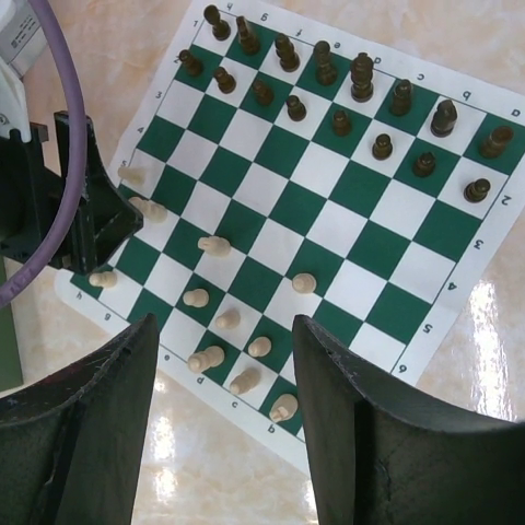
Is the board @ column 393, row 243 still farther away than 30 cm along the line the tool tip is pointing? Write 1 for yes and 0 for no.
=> 0
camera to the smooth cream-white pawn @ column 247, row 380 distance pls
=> 34.5 cm
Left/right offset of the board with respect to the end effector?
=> Right by 12.8 cm
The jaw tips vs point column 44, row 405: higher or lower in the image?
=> Higher
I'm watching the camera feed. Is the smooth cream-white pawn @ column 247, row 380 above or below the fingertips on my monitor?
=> Below
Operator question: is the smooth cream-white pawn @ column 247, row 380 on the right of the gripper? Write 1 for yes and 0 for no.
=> 1
